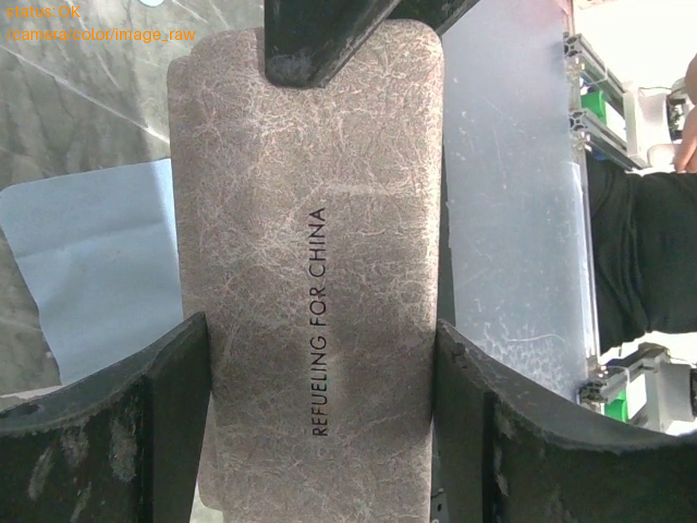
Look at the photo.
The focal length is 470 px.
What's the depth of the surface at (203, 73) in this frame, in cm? about 11.4 cm
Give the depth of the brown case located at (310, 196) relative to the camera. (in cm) about 11.8 cm
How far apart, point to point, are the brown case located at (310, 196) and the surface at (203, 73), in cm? about 4.0 cm
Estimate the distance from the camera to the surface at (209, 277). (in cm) about 12.5 cm
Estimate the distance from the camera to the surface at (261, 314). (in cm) about 12.5 cm
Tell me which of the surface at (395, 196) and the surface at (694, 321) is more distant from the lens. the surface at (694, 321)
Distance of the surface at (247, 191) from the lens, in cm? about 11.9 cm
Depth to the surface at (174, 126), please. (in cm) about 12.0 cm
